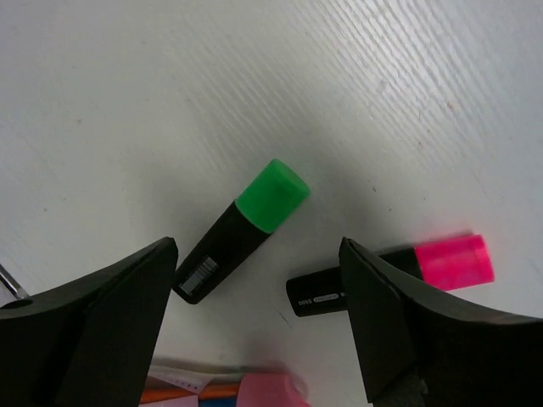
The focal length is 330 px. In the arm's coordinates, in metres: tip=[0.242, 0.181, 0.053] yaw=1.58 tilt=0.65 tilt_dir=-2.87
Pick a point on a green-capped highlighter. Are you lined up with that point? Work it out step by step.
Green-capped highlighter: at (242, 230)
Spot straight below the gripper: (270, 226)
Offset right in the image ≈ -0.016 m
Offset up in the image ≈ -0.004 m
Image right, in the arm's axes = (cos(yaw), sin(yaw)) = (cos(1.58), sin(1.58)) = (-0.009, 1.000)
Image up, in the arm's axes = (-sin(yaw), cos(yaw)) = (-1.000, -0.009)
Move = offset right × image right + offset up × image up = -0.016 × (-0.009, 1.000) + (-0.004) × (-1.000, -0.009) = (0.004, -0.016) m
Goal = tip + move = (0.242, 0.181) + (0.004, -0.016) = (0.246, 0.165) m
Length of the move = √(0.004² + (-0.016)²) = 0.016 m
Lined up (within 0.02 m)? 0.016 < 0.02, so yes
